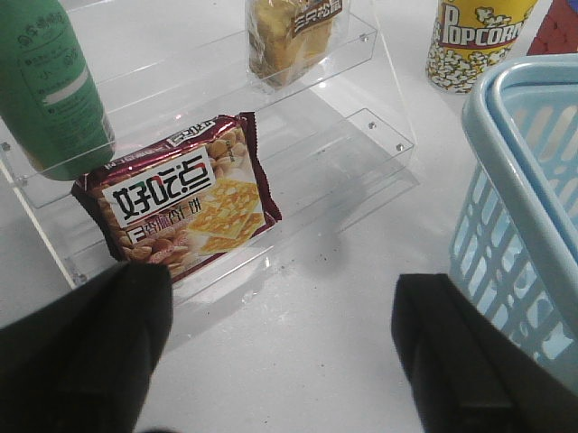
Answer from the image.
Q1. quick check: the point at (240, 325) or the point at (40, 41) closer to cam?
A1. the point at (40, 41)

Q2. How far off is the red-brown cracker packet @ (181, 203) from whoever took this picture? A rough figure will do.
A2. 14 inches

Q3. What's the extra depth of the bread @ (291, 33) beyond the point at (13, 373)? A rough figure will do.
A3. 12 inches

